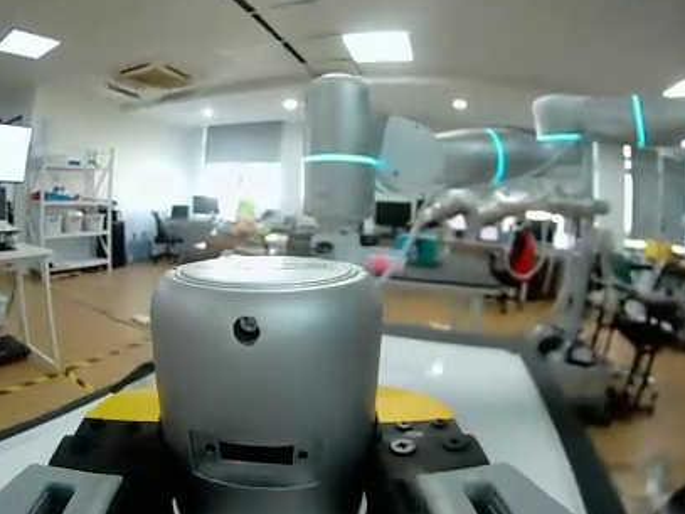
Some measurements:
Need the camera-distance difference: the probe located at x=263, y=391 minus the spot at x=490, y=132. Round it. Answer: -0.5 m
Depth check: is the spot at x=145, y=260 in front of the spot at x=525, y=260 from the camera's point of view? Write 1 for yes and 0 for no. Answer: 0
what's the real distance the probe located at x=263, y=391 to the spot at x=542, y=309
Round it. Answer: 4.8 m
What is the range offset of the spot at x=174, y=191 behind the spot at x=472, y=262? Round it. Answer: 3.1 m
